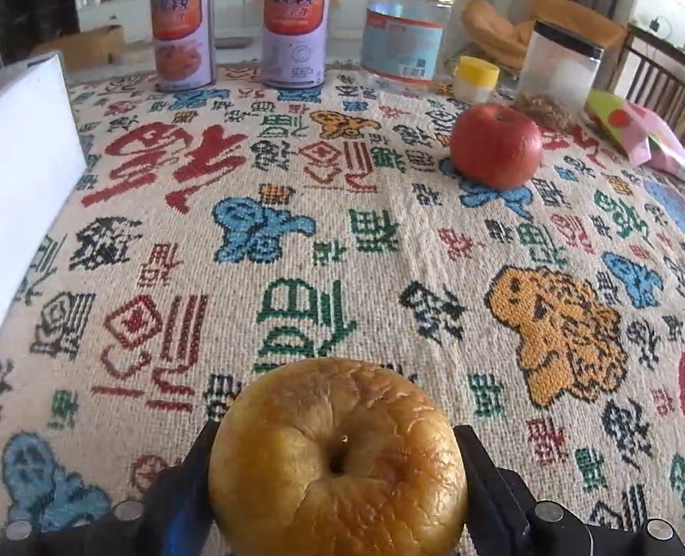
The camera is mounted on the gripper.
- Of pixel (521, 235) and pixel (90, 93), which is a longer way from the camera?
= pixel (90, 93)
- Can you tell me whether pixel (495, 34) or pixel (140, 282) is closer to the camera?
= pixel (140, 282)
- Work out whether pixel (434, 95) or pixel (570, 305) is the more distant one.
= pixel (434, 95)
- How far is pixel (340, 211) from me, looking through this camera (m)?
= 0.238
